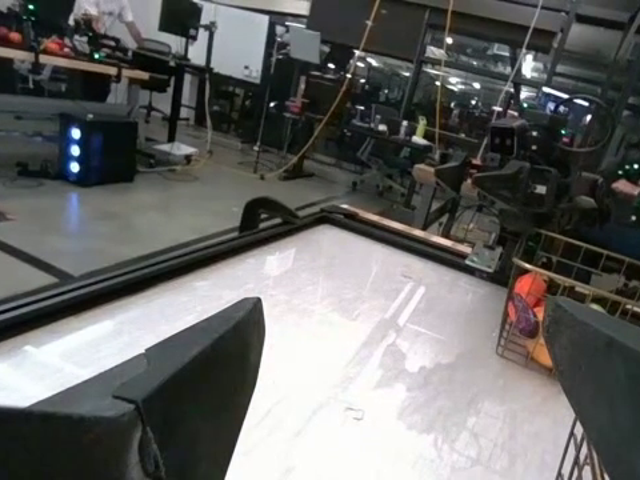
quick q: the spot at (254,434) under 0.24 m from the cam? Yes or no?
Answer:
no
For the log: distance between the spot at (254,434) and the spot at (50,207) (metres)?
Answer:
2.78 m
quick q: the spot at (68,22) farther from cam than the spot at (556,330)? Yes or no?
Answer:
yes
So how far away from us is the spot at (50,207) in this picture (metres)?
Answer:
2.63 m
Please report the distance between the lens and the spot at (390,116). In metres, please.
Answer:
3.72 m
